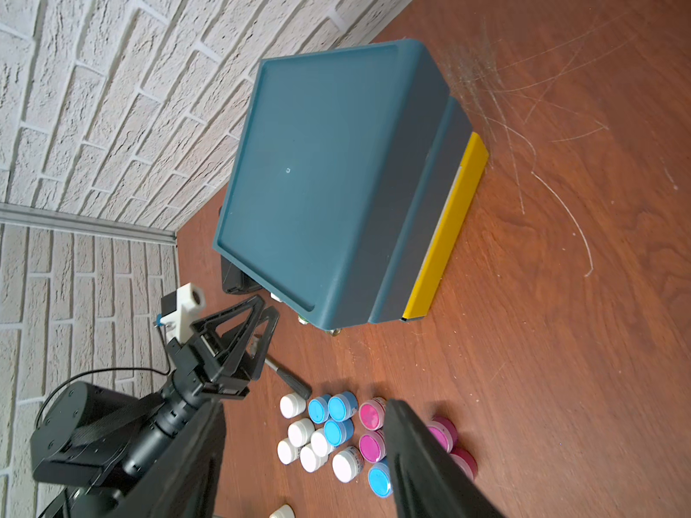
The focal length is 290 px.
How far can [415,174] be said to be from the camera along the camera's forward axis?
0.253m

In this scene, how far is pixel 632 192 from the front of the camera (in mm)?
304

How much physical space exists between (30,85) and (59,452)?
52.4 cm

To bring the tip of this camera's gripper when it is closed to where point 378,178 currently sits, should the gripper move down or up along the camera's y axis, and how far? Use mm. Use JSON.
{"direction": "up", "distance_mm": 103}

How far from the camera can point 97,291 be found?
71.9cm

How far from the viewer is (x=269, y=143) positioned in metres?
0.274

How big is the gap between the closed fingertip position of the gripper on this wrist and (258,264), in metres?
0.195

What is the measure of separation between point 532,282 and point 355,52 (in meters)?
0.282

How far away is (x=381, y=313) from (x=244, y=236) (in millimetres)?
155

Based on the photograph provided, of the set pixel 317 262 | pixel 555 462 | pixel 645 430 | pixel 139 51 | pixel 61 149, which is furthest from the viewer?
pixel 61 149

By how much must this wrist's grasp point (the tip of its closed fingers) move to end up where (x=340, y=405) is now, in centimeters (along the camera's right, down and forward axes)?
(0.2, 15.2, 33.7)

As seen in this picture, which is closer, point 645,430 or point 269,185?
point 269,185

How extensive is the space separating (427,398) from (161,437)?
312mm

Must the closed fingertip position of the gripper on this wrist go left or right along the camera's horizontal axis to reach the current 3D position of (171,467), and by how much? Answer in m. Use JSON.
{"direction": "left", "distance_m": 0.027}

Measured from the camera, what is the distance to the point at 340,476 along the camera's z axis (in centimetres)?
42.4

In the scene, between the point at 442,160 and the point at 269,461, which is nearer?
the point at 442,160

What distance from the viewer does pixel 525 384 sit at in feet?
1.111

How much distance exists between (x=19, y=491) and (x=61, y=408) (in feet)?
1.855

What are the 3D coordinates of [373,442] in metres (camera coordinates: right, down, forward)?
(0.034, 0.229, 0.400)

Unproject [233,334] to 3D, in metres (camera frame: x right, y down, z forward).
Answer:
(-0.128, 0.080, 0.316)

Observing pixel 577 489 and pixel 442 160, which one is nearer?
pixel 442 160

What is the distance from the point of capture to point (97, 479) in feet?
0.780

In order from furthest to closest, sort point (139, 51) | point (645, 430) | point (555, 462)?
point (139, 51)
point (555, 462)
point (645, 430)

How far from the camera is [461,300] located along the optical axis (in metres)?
0.379

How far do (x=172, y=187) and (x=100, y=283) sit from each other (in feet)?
1.109

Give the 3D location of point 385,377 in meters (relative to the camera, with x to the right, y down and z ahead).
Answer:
(0.054, 0.158, 0.427)

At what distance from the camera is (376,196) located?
217 mm
